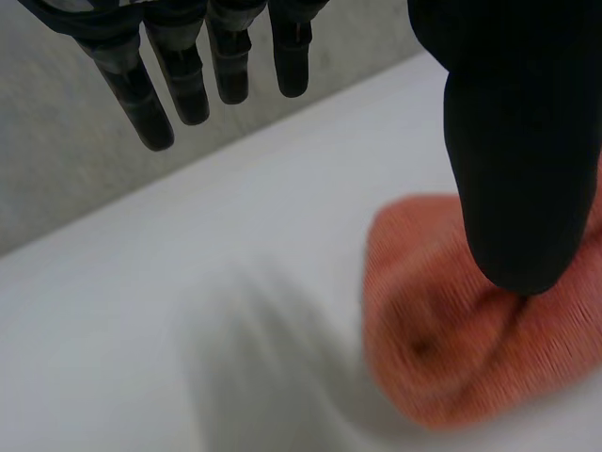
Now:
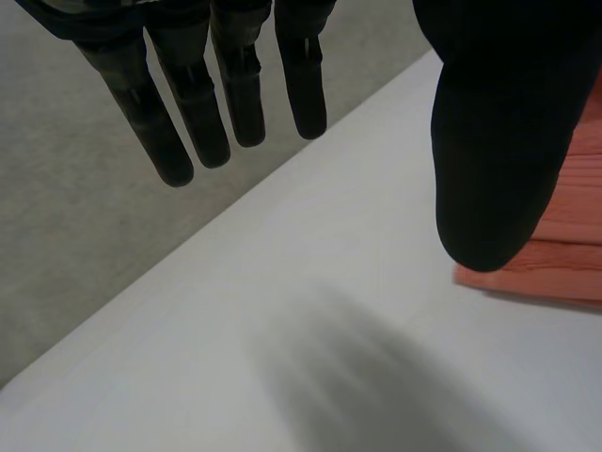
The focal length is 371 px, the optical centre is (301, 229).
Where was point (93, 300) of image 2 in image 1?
[76, 208]
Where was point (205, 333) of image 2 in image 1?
[211, 249]
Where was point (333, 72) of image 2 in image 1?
[363, 30]
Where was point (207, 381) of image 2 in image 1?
[215, 290]
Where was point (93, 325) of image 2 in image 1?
[74, 232]
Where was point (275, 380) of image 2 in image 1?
[292, 295]
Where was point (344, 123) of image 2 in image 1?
[364, 84]
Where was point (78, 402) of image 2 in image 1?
[62, 297]
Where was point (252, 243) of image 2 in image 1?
[262, 176]
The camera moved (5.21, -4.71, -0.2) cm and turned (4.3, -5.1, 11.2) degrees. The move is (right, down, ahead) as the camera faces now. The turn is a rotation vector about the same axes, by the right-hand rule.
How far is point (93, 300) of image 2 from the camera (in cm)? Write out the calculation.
Same point in image 1: (76, 208)
Lens distortion: small
Without the rotation = (76, 208) rotated by (-4.3, 5.1, -11.2) degrees = (121, 275)
Parallax in x = 121 − 93 = 28 px
Pixels from centre = 121 − 301 = -180 px
Depth = (focal length × move right − pixels from centre × move ahead) ÷ parallax = (371 × 5.21 − (-180) × (-0.2)) ÷ 28 = (1932.91 − 36) ÷ 28 = 1896.91 ÷ 28 = 67.7 cm
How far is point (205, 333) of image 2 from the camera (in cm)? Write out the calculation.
Same point in image 1: (211, 249)
Lens distortion: small
Without the rotation = (211, 249) rotated by (-4.3, 5.1, -11.2) degrees = (253, 290)
Parallax in x = 253 − 205 = 48 px
Pixels from centre = 253 − 301 = -48 px
Depth = (focal length × move right − pixels from centre × move ahead) ÷ parallax = (371 × 5.21 − (-48) × (-0.2)) ÷ 48 = (1932.91 − 9.6) ÷ 48 = 1923.31 ÷ 48 = 40.1 cm
